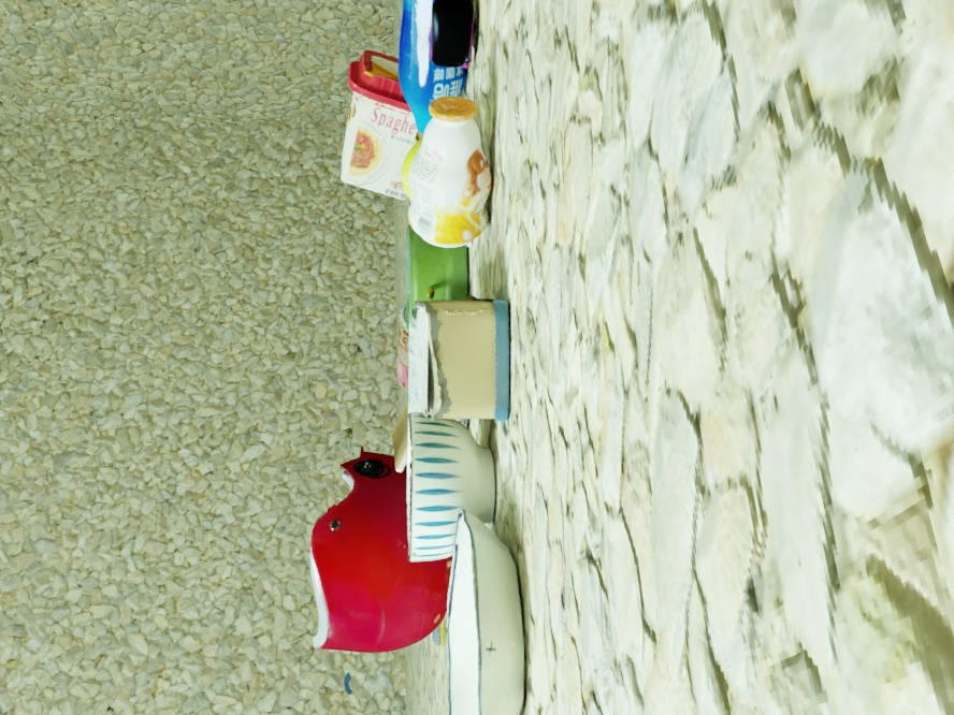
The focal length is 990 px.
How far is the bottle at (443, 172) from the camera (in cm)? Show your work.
Opposite edges: (459, 97), (439, 247)
Actual size ≈ 11.4 cm
Apparent size = sqrt((459 - 439)^2 + (247 - 97)^2) = 151 px
Depth = focal length * actual size / apparent size = 990 * 11.4 / 151 = 74.7 cm
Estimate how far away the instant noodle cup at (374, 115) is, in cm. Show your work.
Opposite edges: (386, 54), (375, 192)
Actual size ≈ 14.9 cm
Apparent size = sqrt((386 - 375)^2 + (192 - 54)^2) = 138 px
Depth = focal length * actual size / apparent size = 990 * 14.9 / 138 = 106.9 cm
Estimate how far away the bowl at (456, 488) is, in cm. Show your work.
Opposite edges: (443, 419), (443, 559)
Actual size ≈ 10.9 cm
Apparent size = 559 - 419 = 140 px
Depth = focal length * actual size / apparent size = 990 * 10.9 / 140 = 77.1 cm
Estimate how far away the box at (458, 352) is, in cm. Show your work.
Opposite edges: (458, 300), (458, 420)
Actual size ≈ 9.0 cm
Apparent size = 420 - 300 = 120 px
Depth = focal length * actual size / apparent size = 990 * 9.0 / 120 = 74.2 cm
